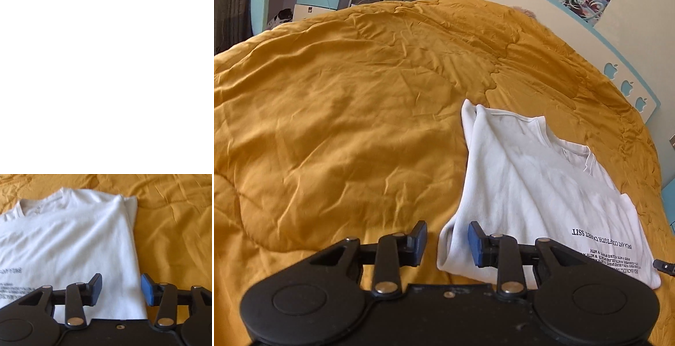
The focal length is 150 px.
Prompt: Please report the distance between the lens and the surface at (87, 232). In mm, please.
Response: 263

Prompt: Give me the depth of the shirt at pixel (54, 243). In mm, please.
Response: 264

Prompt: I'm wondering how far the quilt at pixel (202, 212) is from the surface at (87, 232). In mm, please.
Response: 223

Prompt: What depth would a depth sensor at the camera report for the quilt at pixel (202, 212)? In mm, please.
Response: 242

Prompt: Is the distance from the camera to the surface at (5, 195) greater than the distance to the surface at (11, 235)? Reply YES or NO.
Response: YES

